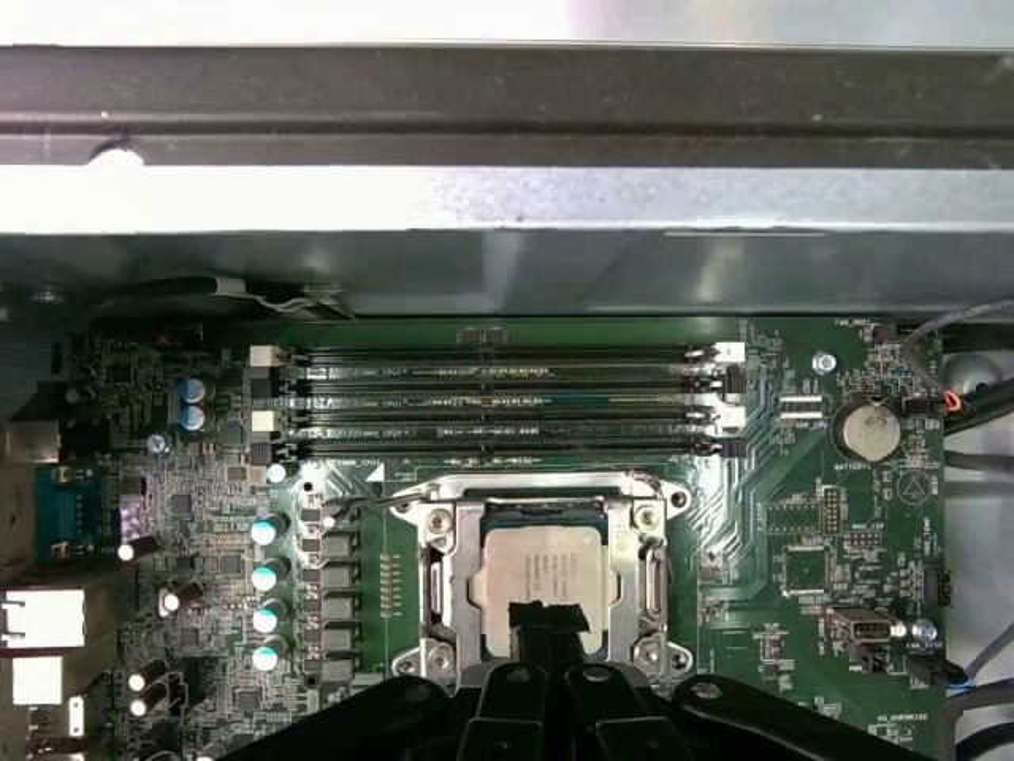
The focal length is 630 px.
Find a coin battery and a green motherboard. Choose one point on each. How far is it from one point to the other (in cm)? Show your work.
Coin battery: at (869, 427), depth ≈ 21.3 cm
Green motherboard: at (792, 525), depth ≈ 21.7 cm
Offset in the image plane ≈ 4.2 cm
Depth offset = 21.7 − 21.3 = 0.4 cm
Straight-line distance = √(offset in the image plane² + depth offset²) = √(4.2² + 0.4²) = 4.2 cm
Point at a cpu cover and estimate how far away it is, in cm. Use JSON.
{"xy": [452, 590], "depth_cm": 20.5}
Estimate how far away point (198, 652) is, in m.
0.210
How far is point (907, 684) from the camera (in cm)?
21.9
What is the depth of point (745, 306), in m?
0.197
